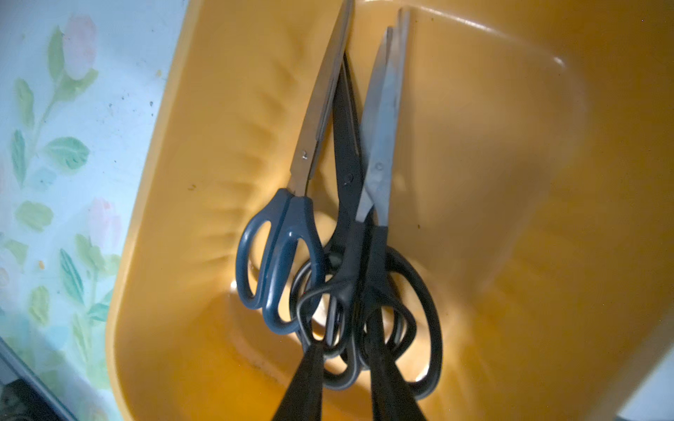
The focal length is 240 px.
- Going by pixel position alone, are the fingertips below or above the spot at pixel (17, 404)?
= above
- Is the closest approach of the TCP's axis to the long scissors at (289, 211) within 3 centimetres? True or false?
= false
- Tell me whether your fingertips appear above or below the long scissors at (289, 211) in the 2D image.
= below
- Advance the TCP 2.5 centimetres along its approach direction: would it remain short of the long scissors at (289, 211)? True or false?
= true
